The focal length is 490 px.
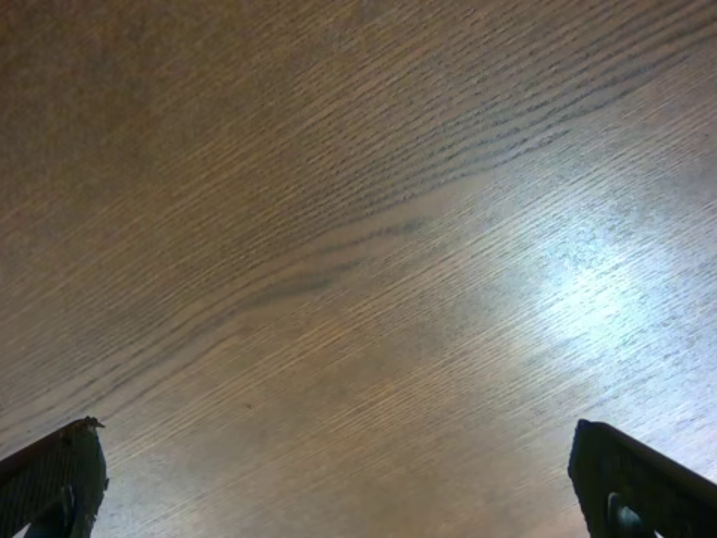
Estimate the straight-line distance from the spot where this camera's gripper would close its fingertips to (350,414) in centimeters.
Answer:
17.4

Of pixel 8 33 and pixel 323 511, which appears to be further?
pixel 323 511

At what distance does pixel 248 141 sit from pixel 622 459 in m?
0.177

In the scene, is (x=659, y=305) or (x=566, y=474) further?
(x=566, y=474)

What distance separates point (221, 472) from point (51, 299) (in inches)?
5.07

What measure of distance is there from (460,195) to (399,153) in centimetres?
3.5

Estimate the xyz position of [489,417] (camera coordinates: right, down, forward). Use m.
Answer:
(0.073, 0.084, 0.275)

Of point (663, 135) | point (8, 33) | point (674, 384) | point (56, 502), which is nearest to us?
point (56, 502)

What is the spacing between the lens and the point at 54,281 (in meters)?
0.217

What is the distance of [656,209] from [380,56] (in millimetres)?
155

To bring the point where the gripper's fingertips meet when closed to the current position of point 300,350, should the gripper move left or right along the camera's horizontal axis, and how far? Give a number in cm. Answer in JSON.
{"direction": "left", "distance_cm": 2.6}

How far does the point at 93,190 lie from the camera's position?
0.205m

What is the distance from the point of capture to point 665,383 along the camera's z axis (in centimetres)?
28.2

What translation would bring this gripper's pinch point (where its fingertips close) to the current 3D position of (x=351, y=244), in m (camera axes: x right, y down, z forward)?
(0.000, -0.046, 0.133)

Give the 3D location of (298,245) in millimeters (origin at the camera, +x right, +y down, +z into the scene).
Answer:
(-28, -11, 225)

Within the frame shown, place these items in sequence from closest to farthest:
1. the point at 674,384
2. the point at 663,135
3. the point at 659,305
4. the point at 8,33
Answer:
the point at 8,33 < the point at 663,135 < the point at 659,305 < the point at 674,384

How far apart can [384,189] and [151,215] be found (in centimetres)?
10.5

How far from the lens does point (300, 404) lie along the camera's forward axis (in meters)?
0.257

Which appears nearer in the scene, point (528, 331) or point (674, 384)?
point (528, 331)

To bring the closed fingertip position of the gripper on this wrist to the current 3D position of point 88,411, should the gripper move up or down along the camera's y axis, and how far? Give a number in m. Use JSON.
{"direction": "down", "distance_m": 0.039}

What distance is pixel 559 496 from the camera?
304mm

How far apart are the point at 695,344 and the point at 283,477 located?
9.55 inches

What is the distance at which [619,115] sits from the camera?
222 millimetres

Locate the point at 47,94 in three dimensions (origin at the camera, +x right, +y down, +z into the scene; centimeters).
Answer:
(-12.6, -7.0, 18.9)

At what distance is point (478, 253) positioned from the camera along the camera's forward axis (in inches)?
9.37

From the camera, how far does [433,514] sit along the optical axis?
29.7 cm

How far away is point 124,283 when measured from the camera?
0.221 meters
